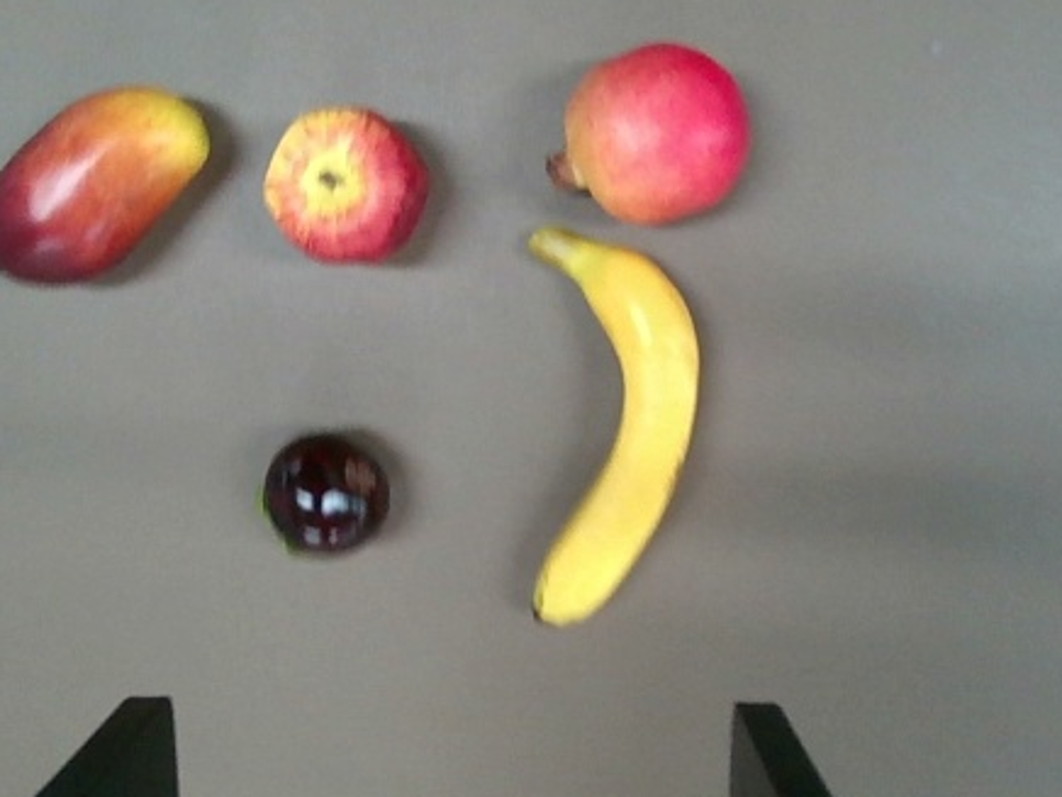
<question>Taking horizontal pixel position as a number rising toward the right, does the apple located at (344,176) score lower than the pinkish-red round fruit located at (658,135)?</question>
<answer>yes</answer>
<question>Which of the image's two halves, left or right, should you print if you want the apple in the print?</question>
<answer>left</answer>
